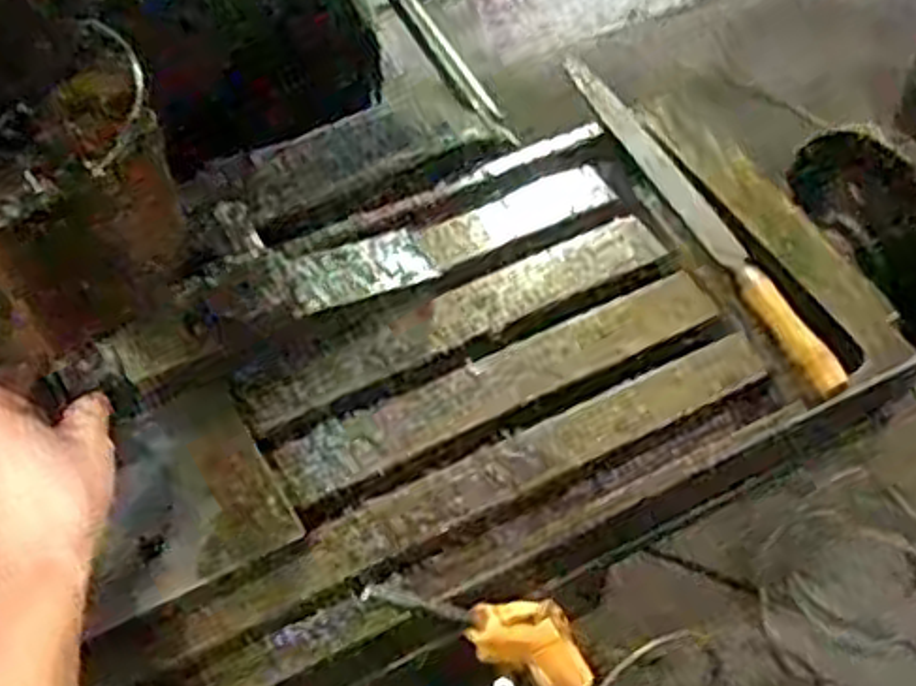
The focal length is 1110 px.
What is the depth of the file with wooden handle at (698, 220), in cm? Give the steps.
Edge pixels: (579, 60), (835, 396)
Real size ~ 24.2 cm
Size in the image = sqrt((835 - 579)**2 + (396 - 60)**2) = 422 px
Depth = focal length * real size / size in the image = 1110 * 24.2 / 422 = 63.7 cm
